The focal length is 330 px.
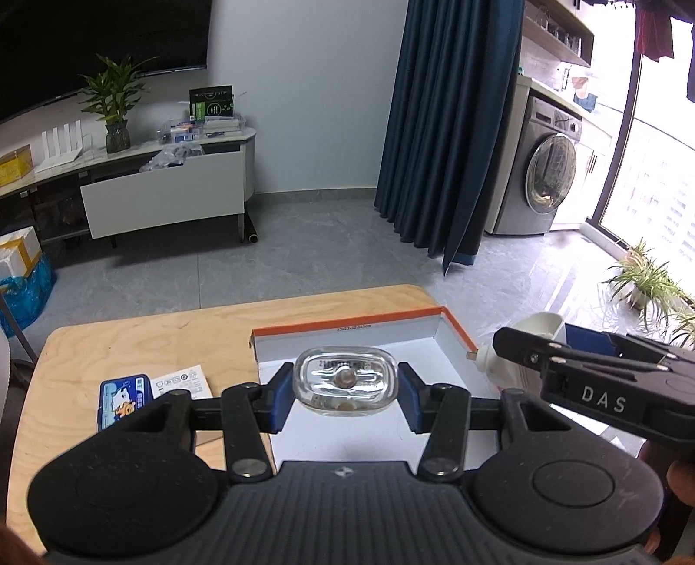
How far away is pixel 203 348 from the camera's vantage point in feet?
1.16

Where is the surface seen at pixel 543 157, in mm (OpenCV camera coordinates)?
(1050, -749, 1375)

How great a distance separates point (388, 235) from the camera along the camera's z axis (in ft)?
4.95

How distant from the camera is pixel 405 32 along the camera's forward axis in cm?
112.7

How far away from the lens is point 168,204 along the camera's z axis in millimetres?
976

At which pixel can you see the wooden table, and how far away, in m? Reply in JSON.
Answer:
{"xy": [130, 343], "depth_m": 0.341}

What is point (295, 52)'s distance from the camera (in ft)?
3.81

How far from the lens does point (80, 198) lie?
0.92m

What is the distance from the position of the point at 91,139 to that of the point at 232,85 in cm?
70.6

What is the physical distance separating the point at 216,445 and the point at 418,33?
1.61 m

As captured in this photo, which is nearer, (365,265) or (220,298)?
(220,298)

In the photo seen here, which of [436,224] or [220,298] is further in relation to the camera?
[436,224]

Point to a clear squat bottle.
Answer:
(346,381)

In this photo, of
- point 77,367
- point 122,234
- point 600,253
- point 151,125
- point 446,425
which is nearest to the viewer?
point 446,425

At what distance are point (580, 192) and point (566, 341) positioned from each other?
7.689 feet

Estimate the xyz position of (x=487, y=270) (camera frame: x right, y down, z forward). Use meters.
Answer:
(0.637, -0.124, 1.367)

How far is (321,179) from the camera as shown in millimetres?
1661

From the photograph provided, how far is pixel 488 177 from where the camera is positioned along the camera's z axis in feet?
3.48

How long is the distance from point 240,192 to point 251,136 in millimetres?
244
